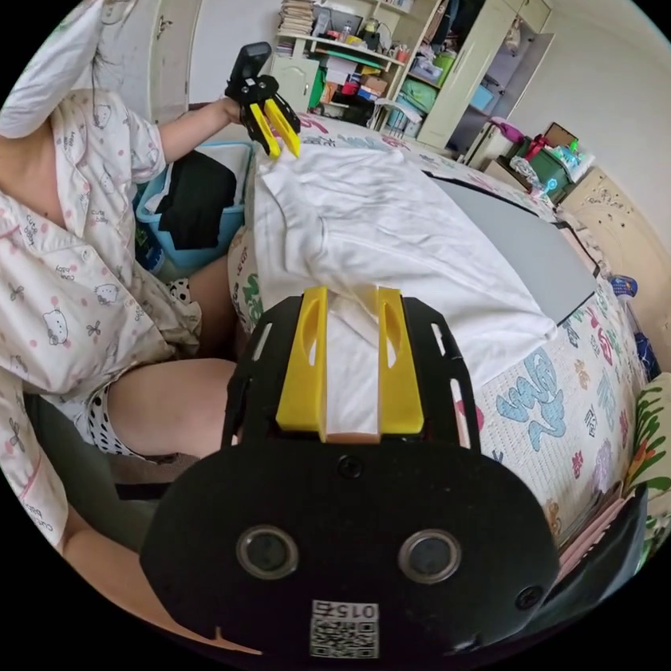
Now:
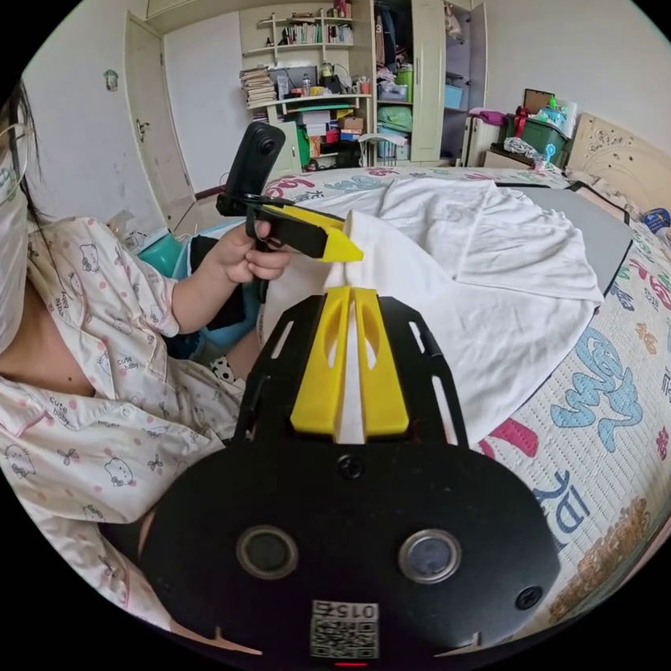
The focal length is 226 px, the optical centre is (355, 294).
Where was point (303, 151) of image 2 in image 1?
[315, 93]
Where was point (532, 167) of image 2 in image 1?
[529, 191]
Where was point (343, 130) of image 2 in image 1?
[363, 87]
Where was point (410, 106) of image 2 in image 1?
[437, 89]
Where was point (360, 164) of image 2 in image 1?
[367, 125]
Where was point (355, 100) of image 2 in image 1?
[387, 63]
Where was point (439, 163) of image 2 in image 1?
[442, 152]
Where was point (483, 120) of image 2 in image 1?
[501, 131]
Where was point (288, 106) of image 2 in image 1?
[318, 45]
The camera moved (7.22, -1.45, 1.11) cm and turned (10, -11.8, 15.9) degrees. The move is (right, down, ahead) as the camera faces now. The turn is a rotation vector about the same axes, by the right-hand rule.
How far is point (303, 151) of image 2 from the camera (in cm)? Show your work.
Same point in image 1: (315, 93)
Lens distortion: too large to triangulate
Estimated depth ≈ 284.6 cm
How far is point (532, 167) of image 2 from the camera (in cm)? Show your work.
Same point in image 1: (529, 191)
Lens distortion: too large to triangulate
Estimated depth ≈ 163.5 cm
